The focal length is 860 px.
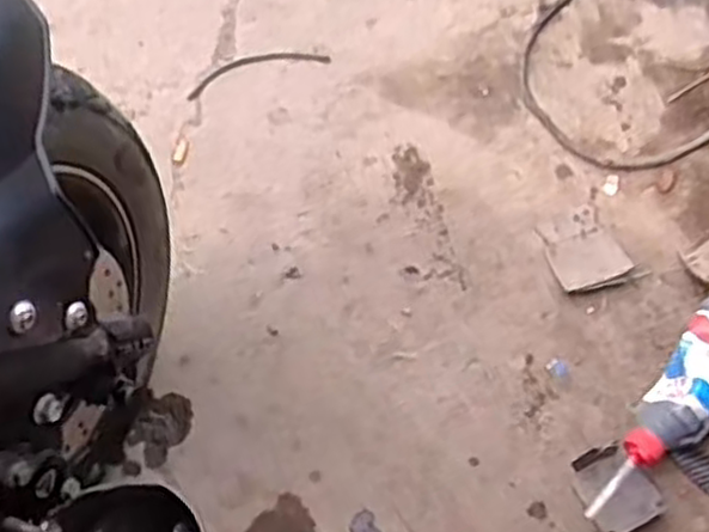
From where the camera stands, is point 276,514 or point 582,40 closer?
point 276,514

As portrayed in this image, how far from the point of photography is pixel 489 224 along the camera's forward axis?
85.3cm

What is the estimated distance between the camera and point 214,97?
3.033 feet

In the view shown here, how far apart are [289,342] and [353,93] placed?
287 mm

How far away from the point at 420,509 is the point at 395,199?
0.31 metres

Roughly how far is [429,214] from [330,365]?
0.604 feet

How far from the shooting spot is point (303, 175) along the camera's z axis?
0.87 m

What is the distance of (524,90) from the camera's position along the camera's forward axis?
909mm

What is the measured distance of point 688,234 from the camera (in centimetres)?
83.0

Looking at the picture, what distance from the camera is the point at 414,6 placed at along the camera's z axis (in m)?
0.96

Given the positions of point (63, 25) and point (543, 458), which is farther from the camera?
point (63, 25)

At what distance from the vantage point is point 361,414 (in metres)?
0.78

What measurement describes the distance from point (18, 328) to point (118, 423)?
352 mm

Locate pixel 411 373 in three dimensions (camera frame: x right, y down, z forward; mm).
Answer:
(53, 99, 791)

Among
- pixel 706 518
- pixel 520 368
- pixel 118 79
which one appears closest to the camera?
pixel 706 518

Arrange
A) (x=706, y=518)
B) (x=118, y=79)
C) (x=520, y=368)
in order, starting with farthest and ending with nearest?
(x=118, y=79)
(x=520, y=368)
(x=706, y=518)

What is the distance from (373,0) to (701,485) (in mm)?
605

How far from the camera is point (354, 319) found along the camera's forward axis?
2.660 ft

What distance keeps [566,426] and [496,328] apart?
0.362ft

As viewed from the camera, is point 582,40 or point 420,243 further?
point 582,40

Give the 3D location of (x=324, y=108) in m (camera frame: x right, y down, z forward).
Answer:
(-0.031, -0.166, 0.911)

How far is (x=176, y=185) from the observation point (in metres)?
0.88

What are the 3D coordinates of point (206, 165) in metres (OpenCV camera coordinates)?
(-0.152, -0.103, 0.887)
